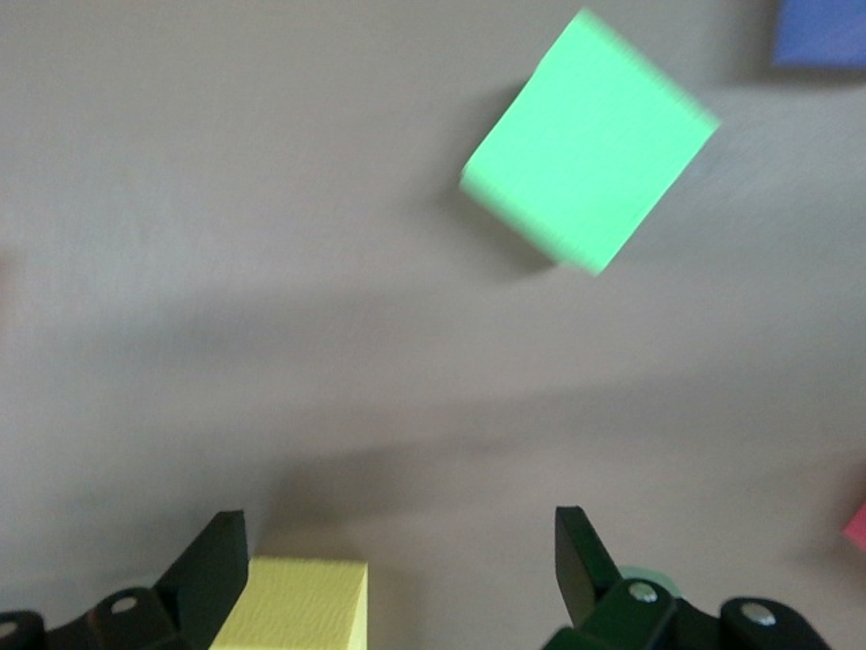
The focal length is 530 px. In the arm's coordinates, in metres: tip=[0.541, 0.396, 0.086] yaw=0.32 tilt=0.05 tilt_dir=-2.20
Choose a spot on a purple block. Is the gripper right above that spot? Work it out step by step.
Purple block: at (822, 33)
Going straight down, the gripper lands at: (420, 423)
Gap right in the image: about 0.169 m
Gap up in the image: about 0.169 m
Image right, in the arm's axes = (cos(yaw), sin(yaw)) = (cos(0.32), sin(0.32)) = (0.949, 0.315)
Image up, in the arm's axes = (-sin(yaw), cos(yaw)) = (-0.315, 0.949)
Move = gap right * image right + gap up * image up = 0.169 * (0.949, 0.315) + 0.169 * (-0.315, 0.949) = (0.107, 0.214) m
New position = tip + move = (0.541, 0.396) + (0.107, 0.214) = (0.648, 0.610) m
Distance to move = sqrt(0.107^2 + 0.214^2) = 0.239 m
Lined up (within 0.02 m)? 0.239 >= 0.02, so no
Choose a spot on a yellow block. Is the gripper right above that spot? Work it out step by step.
Yellow block: at (295, 603)
Going straight down, the gripper lands at: (420, 423)
Gap right in the image: about -0.054 m
Gap up in the image: about -0.072 m
Image right, in the arm's axes = (cos(yaw), sin(yaw)) = (cos(0.32), sin(0.32)) = (0.949, 0.315)
Image up, in the arm's axes = (-sin(yaw), cos(yaw)) = (-0.315, 0.949)
Move = gap right * image right + gap up * image up = -0.054 * (0.949, 0.315) + (-0.072) * (-0.315, 0.949) = (-0.029, -0.085) m
New position = tip + move = (0.541, 0.396) + (-0.029, -0.085) = (0.512, 0.311) m
Distance to move = sqrt((-0.029)^2 + (-0.085)^2) = 0.090 m
Lined up (within 0.02 m)? 0.090 >= 0.02, so no
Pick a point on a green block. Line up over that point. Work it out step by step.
Green block: at (600, 132)
Going straight down, the gripper lands at: (420, 423)
Gap right in the image: about 0.065 m
Gap up in the image: about 0.121 m
Image right, in the arm's axes = (cos(yaw), sin(yaw)) = (cos(0.32), sin(0.32)) = (0.949, 0.315)
Image up, in the arm's axes = (-sin(yaw), cos(yaw)) = (-0.315, 0.949)
Move = gap right * image right + gap up * image up = 0.065 * (0.949, 0.315) + 0.121 * (-0.315, 0.949) = (0.024, 0.135) m
New position = tip + move = (0.541, 0.396) + (0.024, 0.135) = (0.565, 0.531) m
Distance to move = sqrt(0.024^2 + 0.135^2) = 0.137 m
Already lined up (within 0.02 m)? 0.137 >= 0.02, so no
